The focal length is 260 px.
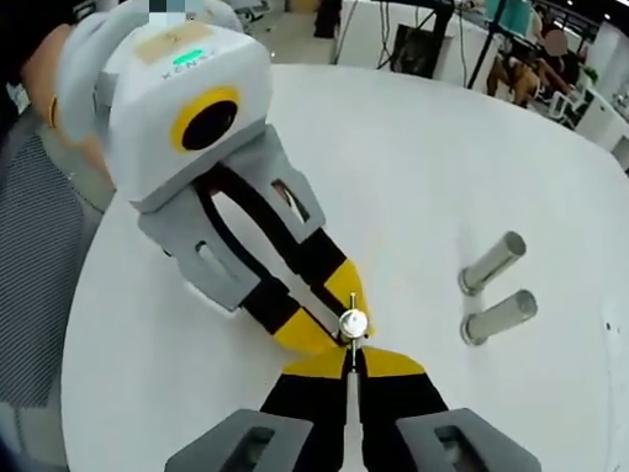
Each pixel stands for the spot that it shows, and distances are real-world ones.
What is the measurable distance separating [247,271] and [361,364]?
0.065 meters

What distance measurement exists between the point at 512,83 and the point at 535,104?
0.273 metres

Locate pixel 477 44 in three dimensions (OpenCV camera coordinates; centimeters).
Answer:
(108.0, -132.8, 117.0)

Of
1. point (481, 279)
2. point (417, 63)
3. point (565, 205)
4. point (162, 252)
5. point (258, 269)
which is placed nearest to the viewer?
point (258, 269)

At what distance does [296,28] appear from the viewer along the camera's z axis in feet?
9.849

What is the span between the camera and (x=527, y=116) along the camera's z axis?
0.374 metres

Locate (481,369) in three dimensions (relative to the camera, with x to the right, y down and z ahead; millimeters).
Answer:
(121, 101, 147)

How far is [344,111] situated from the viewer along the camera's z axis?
31.1 cm

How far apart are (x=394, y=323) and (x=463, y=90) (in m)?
0.469

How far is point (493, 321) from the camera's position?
13.2 centimetres

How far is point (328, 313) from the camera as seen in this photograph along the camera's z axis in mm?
176

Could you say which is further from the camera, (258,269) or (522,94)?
(522,94)

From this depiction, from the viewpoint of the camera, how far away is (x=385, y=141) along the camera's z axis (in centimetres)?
27.8

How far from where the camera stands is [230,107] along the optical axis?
0.077 meters

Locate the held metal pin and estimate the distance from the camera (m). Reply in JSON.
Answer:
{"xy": [352, 323], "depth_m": 0.113}

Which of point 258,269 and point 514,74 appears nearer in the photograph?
point 258,269

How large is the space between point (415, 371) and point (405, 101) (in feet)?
1.222

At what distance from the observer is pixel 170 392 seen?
13.9 centimetres

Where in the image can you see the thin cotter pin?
(352, 354)
